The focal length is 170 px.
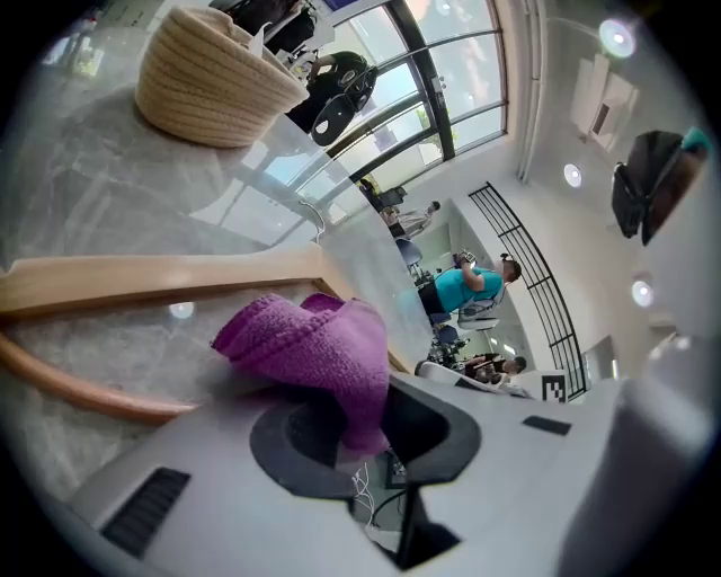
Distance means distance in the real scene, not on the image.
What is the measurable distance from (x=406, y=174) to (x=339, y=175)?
4.265 metres

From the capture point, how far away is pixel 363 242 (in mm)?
403

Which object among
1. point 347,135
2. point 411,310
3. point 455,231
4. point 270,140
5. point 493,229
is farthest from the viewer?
point 455,231

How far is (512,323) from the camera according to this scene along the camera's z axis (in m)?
3.699

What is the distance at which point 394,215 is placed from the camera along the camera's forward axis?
3985 millimetres

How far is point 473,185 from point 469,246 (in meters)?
1.848

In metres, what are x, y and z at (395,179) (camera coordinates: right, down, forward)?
(0.921, -2.741, 3.817)

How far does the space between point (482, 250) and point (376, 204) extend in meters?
3.116

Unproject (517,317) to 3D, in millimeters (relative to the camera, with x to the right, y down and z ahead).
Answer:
(3901, 714, 3279)

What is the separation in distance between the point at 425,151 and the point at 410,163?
460mm

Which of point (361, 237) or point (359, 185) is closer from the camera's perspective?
point (361, 237)

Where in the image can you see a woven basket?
[210, 78]

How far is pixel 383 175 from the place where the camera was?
3.605 m

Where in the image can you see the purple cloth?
(314, 344)

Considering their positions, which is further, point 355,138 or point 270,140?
point 355,138

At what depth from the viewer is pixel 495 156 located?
3.105 metres

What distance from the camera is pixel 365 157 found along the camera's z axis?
3072 mm

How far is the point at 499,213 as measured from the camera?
12.294 feet

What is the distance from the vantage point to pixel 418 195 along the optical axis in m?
4.029

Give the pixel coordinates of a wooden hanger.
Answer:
(168, 275)
